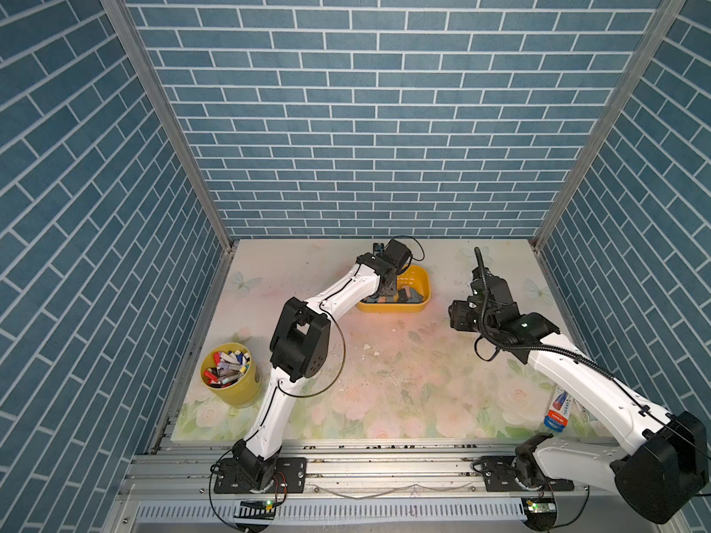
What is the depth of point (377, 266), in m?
0.718
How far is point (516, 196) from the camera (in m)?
1.119
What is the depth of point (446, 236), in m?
1.249
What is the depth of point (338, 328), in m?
0.547
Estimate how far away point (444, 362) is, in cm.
93.4
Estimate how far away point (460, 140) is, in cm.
95.5
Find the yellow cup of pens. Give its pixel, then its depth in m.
(227, 369), 0.806 m
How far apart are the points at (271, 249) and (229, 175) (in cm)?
29.4
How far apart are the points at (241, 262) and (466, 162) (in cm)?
83.7
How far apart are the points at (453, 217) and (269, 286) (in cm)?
68.7
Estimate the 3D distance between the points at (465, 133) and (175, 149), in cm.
83.9
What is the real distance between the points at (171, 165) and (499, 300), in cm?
94.5
